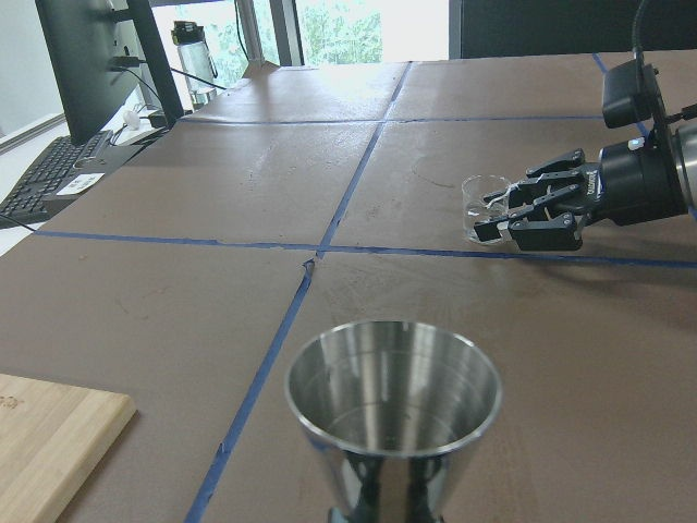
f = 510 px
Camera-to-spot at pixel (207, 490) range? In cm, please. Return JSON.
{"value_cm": 33.7}
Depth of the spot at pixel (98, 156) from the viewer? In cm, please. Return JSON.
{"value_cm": 97.9}
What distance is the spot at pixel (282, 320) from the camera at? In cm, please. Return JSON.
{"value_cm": 47.2}
